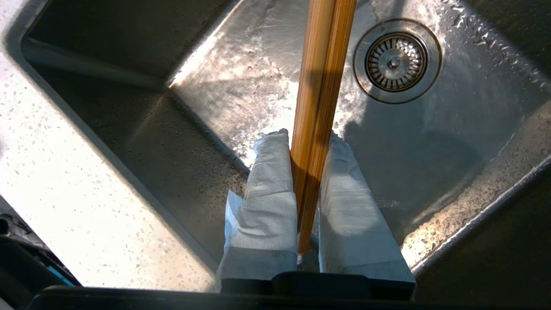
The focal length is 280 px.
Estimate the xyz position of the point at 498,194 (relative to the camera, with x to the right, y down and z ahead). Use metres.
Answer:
(0.303, 0.054, 0.373)

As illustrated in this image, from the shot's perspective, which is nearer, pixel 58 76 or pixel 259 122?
pixel 58 76

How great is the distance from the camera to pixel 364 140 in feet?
1.336

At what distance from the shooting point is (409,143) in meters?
0.397

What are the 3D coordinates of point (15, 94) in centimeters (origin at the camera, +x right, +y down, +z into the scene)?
(-23.2, -5.5, 24.5)

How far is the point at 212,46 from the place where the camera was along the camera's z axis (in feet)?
1.453

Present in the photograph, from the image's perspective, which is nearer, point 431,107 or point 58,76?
point 58,76

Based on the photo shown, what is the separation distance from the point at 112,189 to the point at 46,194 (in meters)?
0.066

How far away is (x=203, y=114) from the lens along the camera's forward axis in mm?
446

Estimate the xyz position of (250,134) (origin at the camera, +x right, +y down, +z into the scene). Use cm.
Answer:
(-4.0, -3.4, 43.6)

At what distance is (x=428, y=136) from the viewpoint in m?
0.392

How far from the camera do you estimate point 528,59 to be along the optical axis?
36.4 centimetres

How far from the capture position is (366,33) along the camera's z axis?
0.402 m

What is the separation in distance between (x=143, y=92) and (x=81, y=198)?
214mm

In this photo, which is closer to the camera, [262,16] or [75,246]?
[75,246]

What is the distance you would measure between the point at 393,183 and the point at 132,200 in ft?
1.101

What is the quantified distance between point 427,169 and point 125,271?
38.6 centimetres

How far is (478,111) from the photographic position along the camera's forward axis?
380mm

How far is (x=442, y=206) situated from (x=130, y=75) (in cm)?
47.2

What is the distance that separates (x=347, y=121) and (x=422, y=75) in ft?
0.402

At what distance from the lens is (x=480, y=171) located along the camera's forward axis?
0.379 m
